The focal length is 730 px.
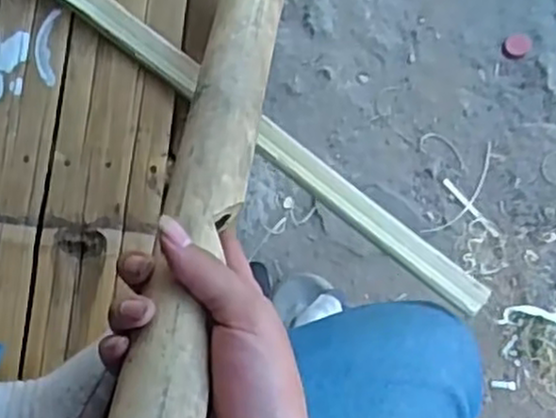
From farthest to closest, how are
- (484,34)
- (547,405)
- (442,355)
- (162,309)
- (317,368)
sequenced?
(484,34) → (547,405) → (442,355) → (317,368) → (162,309)

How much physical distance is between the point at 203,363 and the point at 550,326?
97.1 cm

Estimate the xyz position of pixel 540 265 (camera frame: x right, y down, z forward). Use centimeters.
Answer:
(41.0, 9.4, 121.4)

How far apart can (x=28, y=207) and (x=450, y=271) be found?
288 millimetres

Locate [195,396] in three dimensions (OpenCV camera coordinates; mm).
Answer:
(-36, 81, 306)

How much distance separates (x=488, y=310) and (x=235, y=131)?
86.9 cm

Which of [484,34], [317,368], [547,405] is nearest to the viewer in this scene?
[317,368]

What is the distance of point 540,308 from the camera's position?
1185mm

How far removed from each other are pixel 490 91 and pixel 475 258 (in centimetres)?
28.1

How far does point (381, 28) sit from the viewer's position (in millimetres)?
1280

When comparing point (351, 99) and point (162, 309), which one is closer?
point (162, 309)

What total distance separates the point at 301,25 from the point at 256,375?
3.361 feet

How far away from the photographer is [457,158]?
123.6 centimetres

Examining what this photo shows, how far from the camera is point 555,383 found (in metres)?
1.153

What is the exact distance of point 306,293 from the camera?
1.107 m

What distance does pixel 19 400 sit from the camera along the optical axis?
395 millimetres

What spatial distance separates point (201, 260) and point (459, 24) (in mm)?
1092

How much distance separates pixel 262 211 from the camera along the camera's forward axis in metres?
1.148

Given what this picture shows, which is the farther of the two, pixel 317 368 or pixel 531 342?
pixel 531 342

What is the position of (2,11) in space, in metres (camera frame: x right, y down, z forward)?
(-0.200, -0.142, 0.523)

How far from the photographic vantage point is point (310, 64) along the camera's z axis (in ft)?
4.086

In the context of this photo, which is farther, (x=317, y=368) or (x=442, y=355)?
(x=442, y=355)

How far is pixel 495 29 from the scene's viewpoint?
4.301 feet
